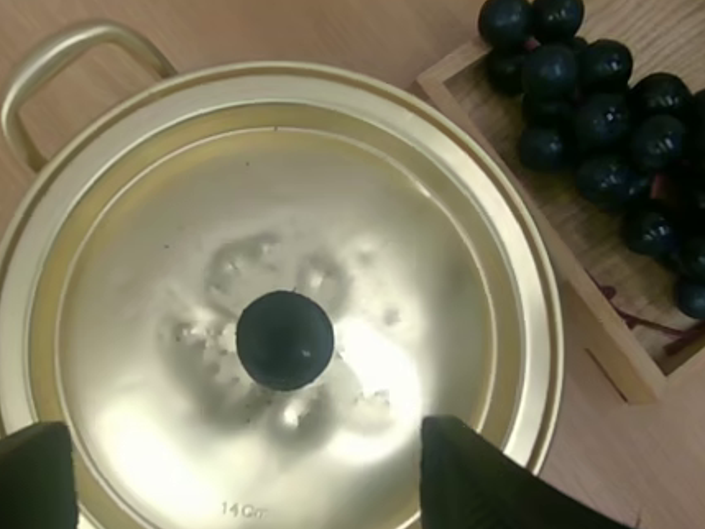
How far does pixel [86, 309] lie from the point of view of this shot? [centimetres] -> Approx. 18.7 cm
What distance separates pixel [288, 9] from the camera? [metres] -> Approx. 0.282 m
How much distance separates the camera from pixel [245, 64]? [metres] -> Approx. 0.196 m
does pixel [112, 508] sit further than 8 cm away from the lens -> Yes
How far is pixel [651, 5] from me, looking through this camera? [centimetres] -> Approx. 29.3 cm
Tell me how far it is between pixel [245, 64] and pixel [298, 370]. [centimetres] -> Approx. 9.6 cm
